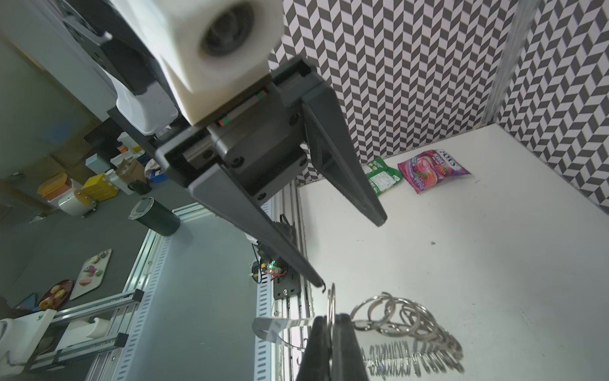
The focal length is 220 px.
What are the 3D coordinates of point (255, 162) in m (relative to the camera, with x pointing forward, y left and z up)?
(0.142, 0.030, 0.016)

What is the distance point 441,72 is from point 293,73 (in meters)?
0.627

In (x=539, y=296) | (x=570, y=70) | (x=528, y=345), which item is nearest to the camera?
(x=528, y=345)

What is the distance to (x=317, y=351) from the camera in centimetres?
6.9

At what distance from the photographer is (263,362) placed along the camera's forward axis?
458 mm

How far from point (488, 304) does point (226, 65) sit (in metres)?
0.566

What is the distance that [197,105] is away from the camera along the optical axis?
0.113 m

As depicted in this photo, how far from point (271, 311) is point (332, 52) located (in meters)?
0.595

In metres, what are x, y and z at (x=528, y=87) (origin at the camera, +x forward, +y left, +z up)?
(0.540, -0.592, 0.254)

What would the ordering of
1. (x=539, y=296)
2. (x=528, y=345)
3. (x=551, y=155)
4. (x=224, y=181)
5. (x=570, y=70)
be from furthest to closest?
(x=551, y=155) > (x=570, y=70) > (x=539, y=296) > (x=528, y=345) > (x=224, y=181)

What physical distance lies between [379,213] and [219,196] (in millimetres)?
93

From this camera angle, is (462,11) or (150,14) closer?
(150,14)

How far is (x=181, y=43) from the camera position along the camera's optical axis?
0.212 ft

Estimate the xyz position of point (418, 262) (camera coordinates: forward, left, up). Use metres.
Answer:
(0.488, -0.270, -0.159)

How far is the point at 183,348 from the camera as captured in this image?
1.744ft

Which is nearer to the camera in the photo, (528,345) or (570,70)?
(528,345)

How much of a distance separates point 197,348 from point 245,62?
0.633 meters

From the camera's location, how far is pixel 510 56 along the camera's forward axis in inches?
21.49

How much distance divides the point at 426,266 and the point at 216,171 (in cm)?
51.9

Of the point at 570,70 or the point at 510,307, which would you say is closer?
the point at 510,307

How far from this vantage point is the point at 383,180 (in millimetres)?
647

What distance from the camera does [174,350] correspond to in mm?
536

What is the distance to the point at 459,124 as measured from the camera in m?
0.701
